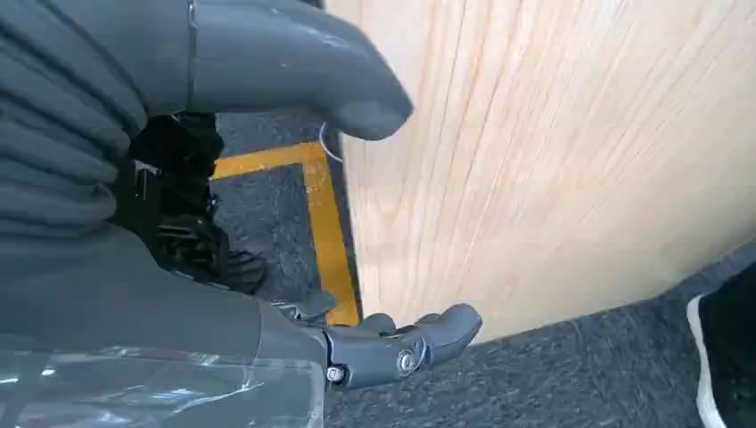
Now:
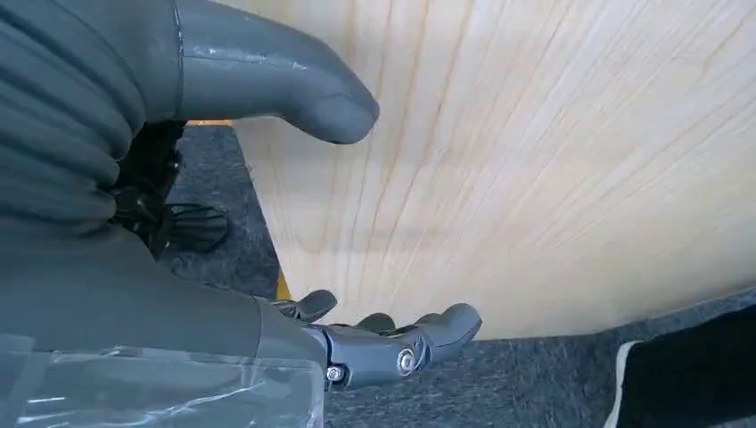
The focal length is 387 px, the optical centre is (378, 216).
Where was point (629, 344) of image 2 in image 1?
[696, 300]
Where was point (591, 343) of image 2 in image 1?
[656, 307]
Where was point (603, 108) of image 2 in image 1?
out of view
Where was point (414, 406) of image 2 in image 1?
[494, 408]
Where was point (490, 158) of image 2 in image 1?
[566, 52]
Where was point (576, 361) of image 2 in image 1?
[647, 328]
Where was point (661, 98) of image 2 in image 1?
out of view
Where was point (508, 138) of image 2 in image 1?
[584, 22]
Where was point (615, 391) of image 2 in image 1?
[698, 350]
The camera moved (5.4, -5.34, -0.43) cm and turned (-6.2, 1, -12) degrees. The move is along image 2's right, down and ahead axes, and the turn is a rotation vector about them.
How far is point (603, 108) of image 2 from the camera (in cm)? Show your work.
Same point in image 1: out of view, so can't triangulate
Depth ≈ 16.2 cm
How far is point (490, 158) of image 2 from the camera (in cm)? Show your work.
Same point in image 1: (566, 52)
Lens distortion: small
With the camera's turn undone = (566, 52) rotated by (6.2, -1, 12) degrees = (602, 47)
Parallax in x = 602 − 490 = 112 px
Pixels from centre = 602 − 378 = 224 px
Depth = (focal length × move right − pixels from centre × move ahead) / parallax = (387 × 5.4 − 224 × (-0.43)) / 112 = (2089.8 − (-96.32)) / 112 = 2186.12 / 112 = 19.5 cm
